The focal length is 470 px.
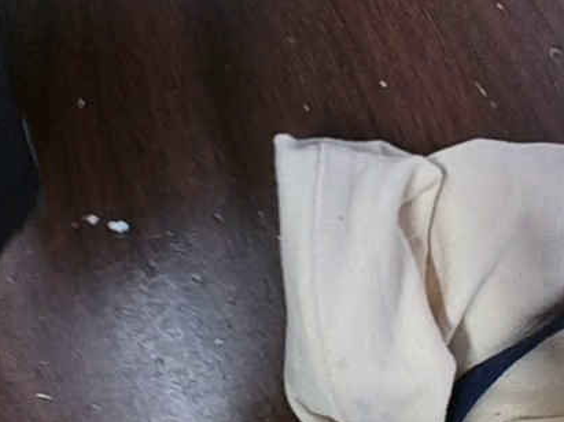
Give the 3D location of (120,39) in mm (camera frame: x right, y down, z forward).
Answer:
(-41, -42, 106)

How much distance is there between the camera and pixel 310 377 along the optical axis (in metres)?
0.081

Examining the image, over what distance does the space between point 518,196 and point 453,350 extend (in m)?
0.035

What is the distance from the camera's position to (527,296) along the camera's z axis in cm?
8.9

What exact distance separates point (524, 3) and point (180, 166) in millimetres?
92

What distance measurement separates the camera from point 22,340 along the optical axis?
0.107 meters

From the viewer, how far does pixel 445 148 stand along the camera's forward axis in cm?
9.7

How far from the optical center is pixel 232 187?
10.2 cm

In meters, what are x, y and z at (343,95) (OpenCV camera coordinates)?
(0.013, -0.026, 0.100)

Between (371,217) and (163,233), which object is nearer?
(371,217)

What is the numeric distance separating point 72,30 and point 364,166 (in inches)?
3.30

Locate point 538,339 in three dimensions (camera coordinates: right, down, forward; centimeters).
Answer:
(5.5, 2.9, 8.8)

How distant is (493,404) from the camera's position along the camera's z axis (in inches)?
3.53

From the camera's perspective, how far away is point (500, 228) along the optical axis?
0.089 m

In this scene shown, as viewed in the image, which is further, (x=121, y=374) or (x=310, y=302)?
(x=121, y=374)

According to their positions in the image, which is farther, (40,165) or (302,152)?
(40,165)

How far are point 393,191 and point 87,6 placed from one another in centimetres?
9.1

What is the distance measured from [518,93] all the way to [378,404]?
0.075 metres

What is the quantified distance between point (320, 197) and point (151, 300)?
4.8 centimetres

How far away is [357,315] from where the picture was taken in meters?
0.080

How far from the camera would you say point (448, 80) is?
0.097 metres
